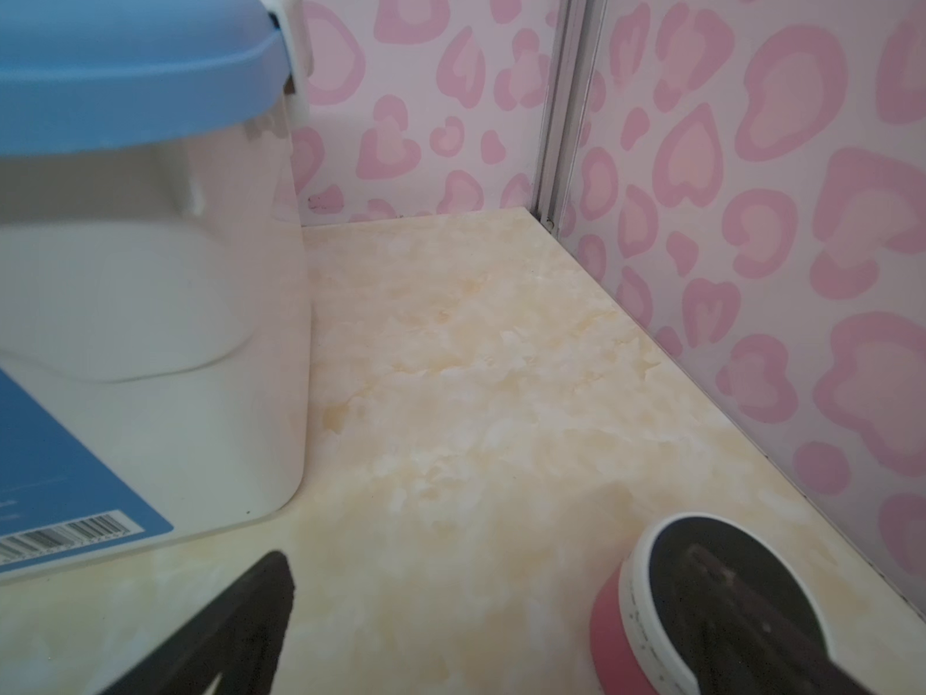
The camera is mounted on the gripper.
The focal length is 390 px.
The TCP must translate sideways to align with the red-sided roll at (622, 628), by 5.0 centimetres right.
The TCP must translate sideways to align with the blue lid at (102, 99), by 6.0 centimetres left.
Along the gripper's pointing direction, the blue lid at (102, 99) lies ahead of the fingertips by 1.2 centimetres.
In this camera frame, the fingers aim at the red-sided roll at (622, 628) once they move down.
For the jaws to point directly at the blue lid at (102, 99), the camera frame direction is up.
